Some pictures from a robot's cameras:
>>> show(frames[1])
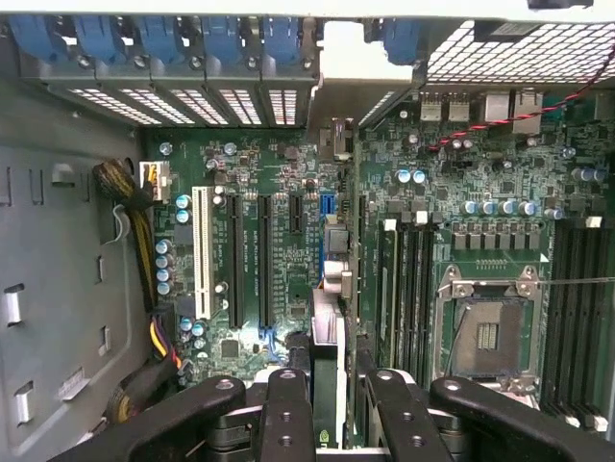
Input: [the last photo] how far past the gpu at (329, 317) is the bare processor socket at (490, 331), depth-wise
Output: 0.130 m
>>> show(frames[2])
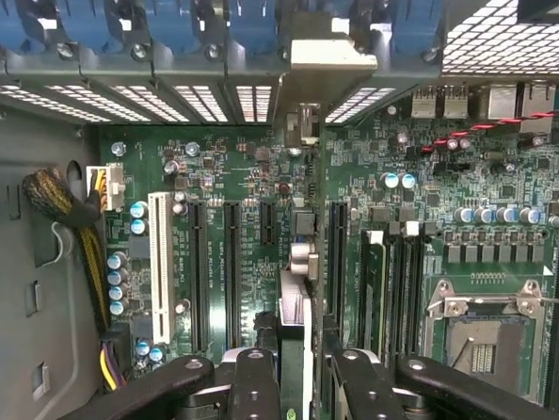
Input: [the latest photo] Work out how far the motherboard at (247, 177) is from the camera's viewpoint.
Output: 0.215 m
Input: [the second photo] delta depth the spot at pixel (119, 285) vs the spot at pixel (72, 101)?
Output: 0.073 m
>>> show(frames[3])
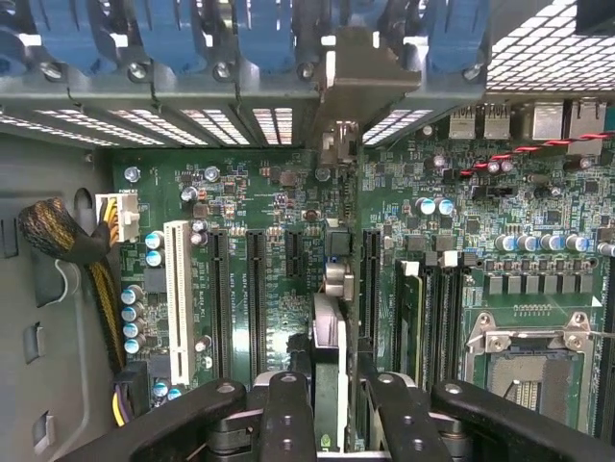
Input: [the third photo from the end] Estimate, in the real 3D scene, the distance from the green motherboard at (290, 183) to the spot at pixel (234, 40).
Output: 0.130 m
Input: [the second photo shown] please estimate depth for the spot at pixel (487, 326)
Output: 0.229 m
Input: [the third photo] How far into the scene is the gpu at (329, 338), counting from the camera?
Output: 0.130 m
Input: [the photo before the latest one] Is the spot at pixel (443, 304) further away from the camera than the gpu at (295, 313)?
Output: Yes
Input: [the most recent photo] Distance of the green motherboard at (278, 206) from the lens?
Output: 0.204 m
